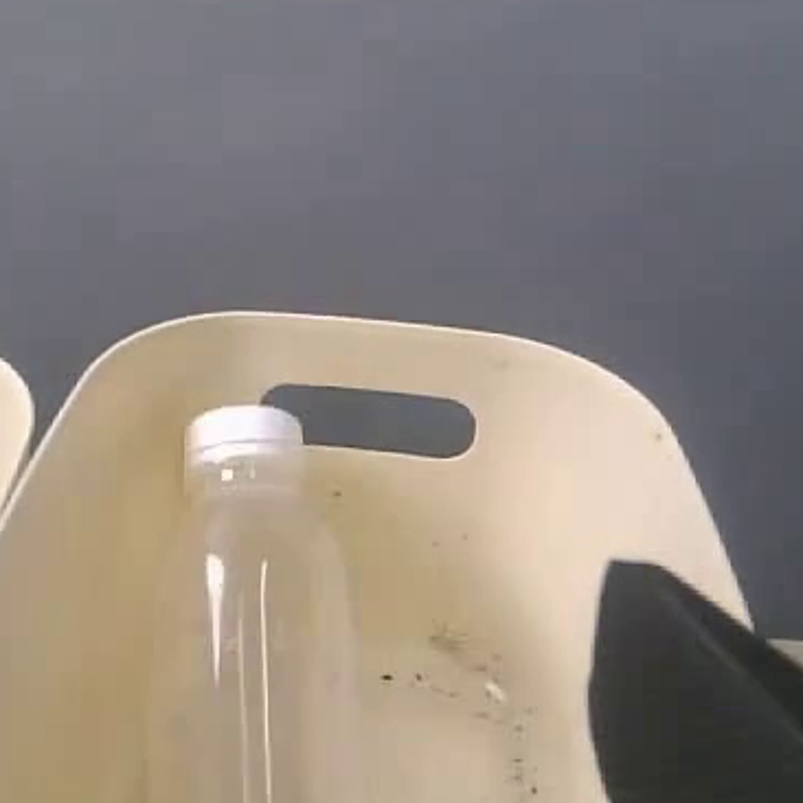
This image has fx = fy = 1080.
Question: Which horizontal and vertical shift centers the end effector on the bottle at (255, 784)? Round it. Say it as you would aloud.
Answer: Zero inches to the left; eight inches down

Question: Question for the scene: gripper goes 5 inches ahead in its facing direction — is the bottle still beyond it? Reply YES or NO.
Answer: YES

